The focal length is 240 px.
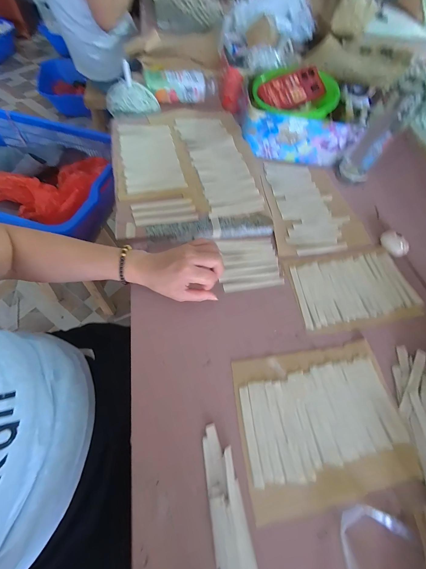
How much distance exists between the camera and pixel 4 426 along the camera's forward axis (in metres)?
0.208

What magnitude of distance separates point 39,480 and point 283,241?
50.3 cm

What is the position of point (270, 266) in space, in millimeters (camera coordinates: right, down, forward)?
(110, -34, 452)

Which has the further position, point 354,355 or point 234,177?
point 234,177

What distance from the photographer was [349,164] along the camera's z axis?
57.8cm

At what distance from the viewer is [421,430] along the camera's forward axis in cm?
33.4

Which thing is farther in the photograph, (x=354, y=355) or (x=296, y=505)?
(x=354, y=355)

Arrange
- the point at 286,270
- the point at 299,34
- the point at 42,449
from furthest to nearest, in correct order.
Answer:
the point at 299,34 → the point at 286,270 → the point at 42,449

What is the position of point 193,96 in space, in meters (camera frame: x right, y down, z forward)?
(-0.053, -0.525, 0.668)

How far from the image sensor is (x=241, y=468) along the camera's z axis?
0.298 metres

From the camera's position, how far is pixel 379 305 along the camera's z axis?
1.429 feet

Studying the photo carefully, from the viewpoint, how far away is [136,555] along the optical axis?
0.833 ft

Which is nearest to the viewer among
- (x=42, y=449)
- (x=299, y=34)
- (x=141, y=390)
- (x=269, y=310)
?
(x=42, y=449)

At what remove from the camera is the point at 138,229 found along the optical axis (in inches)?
16.82

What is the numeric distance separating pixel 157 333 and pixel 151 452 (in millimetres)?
163

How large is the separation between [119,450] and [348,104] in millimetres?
834

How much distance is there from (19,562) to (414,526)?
464mm

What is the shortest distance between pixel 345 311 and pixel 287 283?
114mm

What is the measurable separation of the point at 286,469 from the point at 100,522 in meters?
0.266

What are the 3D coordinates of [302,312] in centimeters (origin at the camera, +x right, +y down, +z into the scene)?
(15.5, 4.8, 41.3)

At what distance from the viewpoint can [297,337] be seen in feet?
1.267

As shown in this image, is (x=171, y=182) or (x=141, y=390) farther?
(x=171, y=182)

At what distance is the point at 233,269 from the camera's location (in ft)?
1.438
